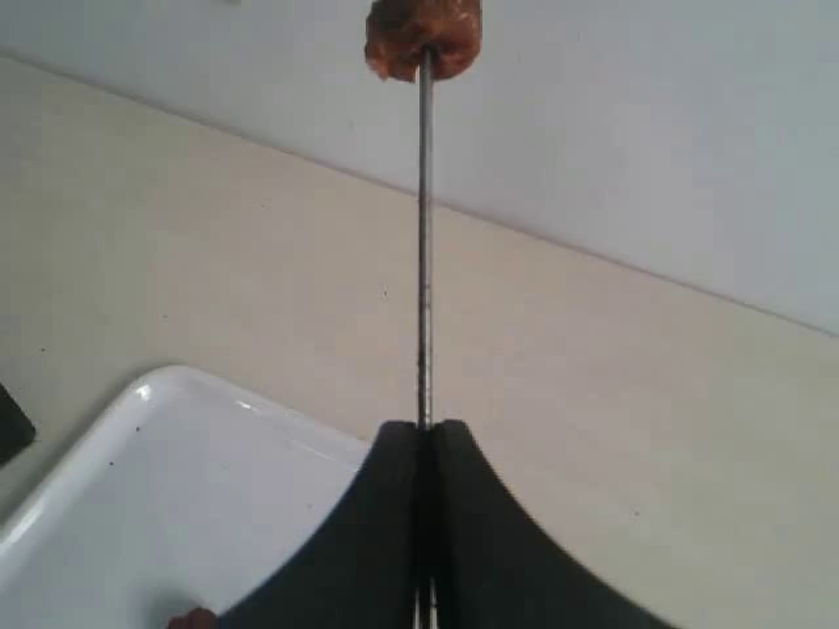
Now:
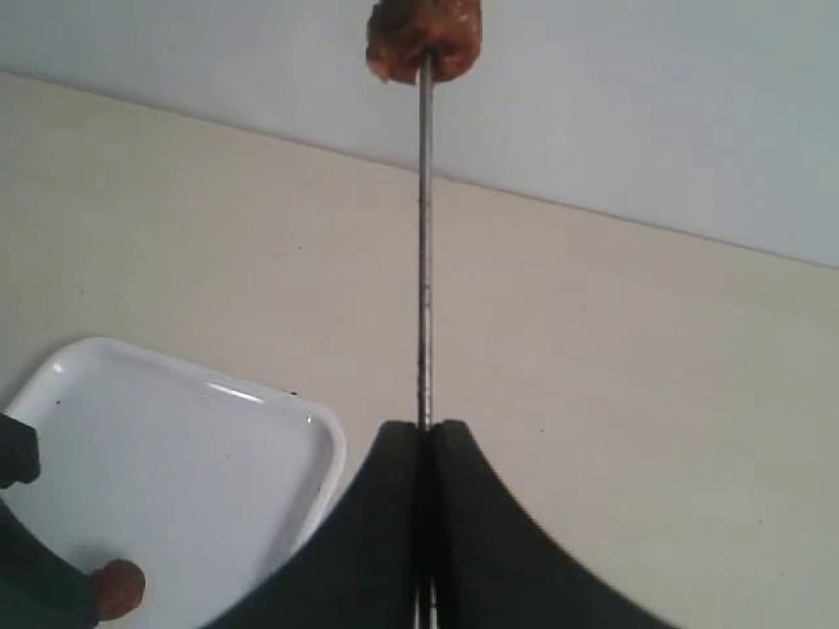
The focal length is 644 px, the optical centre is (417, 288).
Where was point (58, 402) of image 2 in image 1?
[137, 429]
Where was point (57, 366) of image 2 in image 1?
[142, 391]
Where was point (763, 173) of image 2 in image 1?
out of view
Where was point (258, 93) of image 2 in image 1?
[351, 135]
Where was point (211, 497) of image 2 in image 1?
[291, 547]
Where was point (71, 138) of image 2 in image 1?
[158, 160]
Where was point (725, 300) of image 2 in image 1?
[824, 392]
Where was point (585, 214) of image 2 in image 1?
[676, 286]
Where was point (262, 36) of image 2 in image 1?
[368, 82]
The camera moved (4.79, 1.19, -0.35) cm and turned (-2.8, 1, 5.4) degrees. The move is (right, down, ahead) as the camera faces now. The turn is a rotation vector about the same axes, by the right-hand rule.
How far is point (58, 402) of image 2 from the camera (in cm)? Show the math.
Same point in image 1: (137, 429)
Lens distortion: small
With the camera's turn undone = (137, 429) rotated by (2.8, -1, -5.4) degrees = (140, 423)
Shift in x = 140 − 58 = 82 px
Pixels from centre = 140 − 417 = -277 px
Depth = (focal length × move right − pixels from centre × move ahead) ÷ shift = (644 × 4.79 − (-277) × (-0.35)) ÷ 82 = (3084.76 − 96.95) ÷ 82 = 2987.81 ÷ 82 = 36.4 cm
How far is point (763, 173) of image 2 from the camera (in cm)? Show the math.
Same point in image 1: out of view, so can't triangulate
Estimated depth ≈ 34.7 cm
